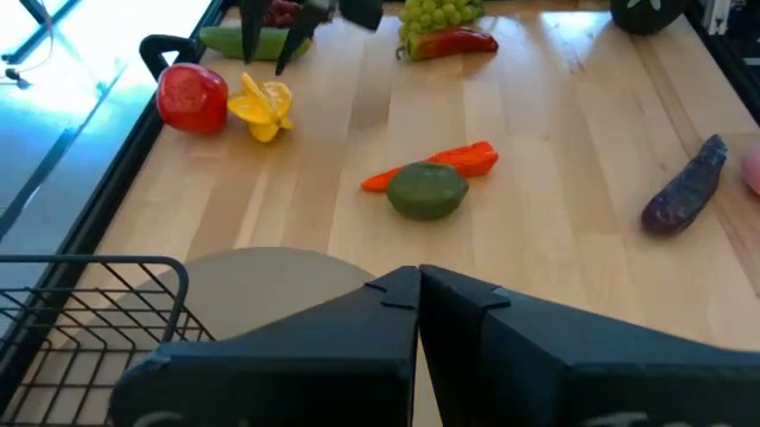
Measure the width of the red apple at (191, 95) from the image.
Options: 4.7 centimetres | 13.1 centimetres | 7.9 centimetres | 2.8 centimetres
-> 7.9 centimetres
